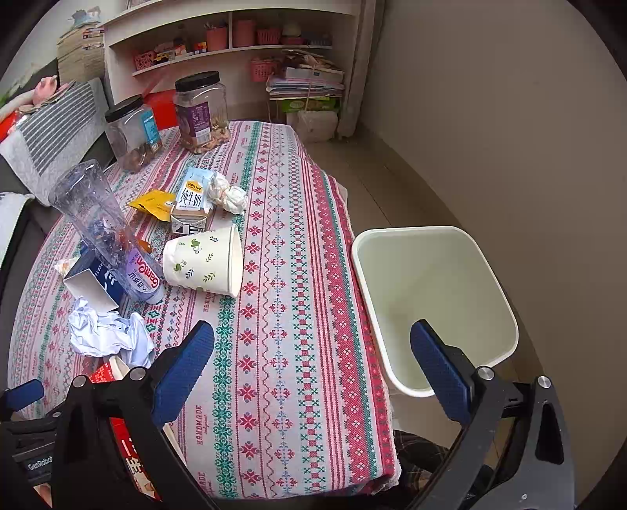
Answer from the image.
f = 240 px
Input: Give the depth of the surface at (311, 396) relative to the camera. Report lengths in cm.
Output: 19.3 cm
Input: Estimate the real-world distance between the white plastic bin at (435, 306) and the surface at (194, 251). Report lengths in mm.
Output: 419 mm
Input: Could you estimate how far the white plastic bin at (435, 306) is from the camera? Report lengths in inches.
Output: 16.5 in
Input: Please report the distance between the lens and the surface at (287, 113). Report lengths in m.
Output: 0.890 m
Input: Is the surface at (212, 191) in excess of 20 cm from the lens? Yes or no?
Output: yes
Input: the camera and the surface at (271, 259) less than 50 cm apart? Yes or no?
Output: yes
